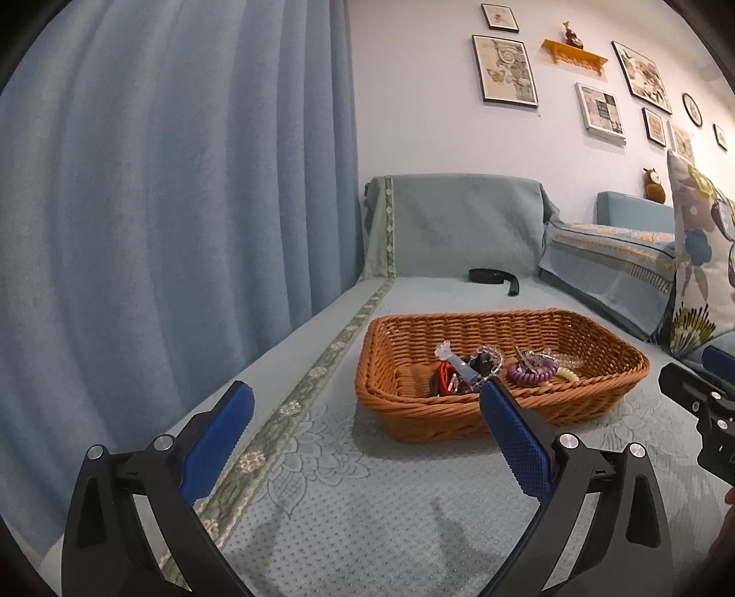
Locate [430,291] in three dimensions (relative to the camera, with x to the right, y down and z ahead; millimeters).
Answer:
(183, -37, 817)

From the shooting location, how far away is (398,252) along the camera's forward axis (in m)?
1.135

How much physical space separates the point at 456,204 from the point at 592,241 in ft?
1.901

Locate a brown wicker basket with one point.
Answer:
(611, 342)

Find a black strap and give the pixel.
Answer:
(494,277)

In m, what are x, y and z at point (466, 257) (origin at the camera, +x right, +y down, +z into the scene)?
(0.396, -0.187, 1.073)

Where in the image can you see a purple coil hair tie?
(532, 378)

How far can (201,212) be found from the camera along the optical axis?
381mm

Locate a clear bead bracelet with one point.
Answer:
(489, 356)

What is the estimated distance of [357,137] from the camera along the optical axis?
4.049ft

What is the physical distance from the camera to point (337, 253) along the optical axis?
3.010ft

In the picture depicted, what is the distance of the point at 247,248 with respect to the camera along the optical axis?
0.552m

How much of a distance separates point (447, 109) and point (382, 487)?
4.858 ft

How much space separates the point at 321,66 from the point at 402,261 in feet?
2.676

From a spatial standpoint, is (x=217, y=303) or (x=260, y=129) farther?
(x=260, y=129)

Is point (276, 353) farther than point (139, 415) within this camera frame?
Yes

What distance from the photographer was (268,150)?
52.3cm

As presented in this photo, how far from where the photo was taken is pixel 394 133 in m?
1.194

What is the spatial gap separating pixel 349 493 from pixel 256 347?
0.497m

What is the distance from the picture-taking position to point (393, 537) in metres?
0.132

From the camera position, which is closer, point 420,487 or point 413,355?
point 420,487
